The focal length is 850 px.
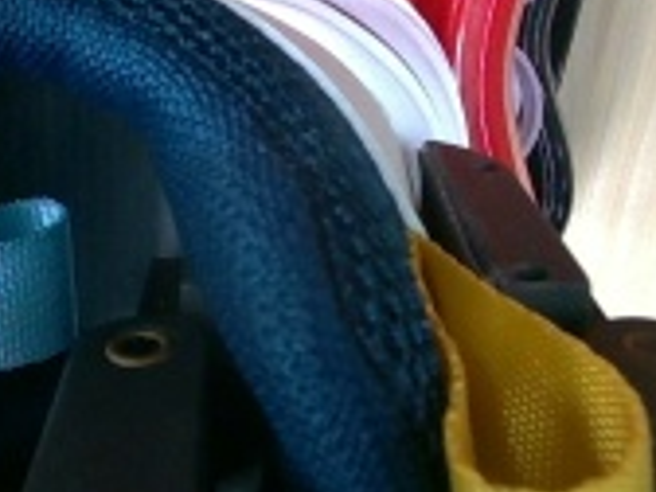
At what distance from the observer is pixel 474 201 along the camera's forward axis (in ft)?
0.323

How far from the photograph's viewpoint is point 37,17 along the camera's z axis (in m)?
0.073

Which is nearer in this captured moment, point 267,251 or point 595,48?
point 267,251

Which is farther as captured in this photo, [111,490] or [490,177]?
[490,177]

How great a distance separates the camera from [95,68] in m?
0.074

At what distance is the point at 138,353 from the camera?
74 mm

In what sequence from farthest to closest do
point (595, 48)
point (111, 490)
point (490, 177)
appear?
point (595, 48)
point (490, 177)
point (111, 490)

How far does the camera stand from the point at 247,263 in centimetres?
7.2

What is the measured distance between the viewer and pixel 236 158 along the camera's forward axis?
72mm

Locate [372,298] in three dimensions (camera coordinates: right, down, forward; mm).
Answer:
(4, 4, 72)

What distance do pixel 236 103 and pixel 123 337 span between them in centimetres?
2.3

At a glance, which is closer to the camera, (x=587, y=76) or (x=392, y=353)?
(x=392, y=353)

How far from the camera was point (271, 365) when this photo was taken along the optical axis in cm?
7.2

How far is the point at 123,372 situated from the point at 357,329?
2.0 cm

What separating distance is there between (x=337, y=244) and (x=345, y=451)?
0.055 feet

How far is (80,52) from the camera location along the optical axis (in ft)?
0.243

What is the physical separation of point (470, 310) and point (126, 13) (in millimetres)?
41

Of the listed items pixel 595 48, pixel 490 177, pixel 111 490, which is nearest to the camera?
pixel 111 490

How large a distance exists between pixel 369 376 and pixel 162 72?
3.2 centimetres

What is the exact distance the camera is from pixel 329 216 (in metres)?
0.073

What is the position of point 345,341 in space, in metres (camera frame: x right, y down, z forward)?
(0.001, 0.008, 0.071)

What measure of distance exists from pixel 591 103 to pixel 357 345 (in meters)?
0.411

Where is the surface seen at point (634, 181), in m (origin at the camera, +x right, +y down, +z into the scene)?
(0.161, -0.035, 0.456)
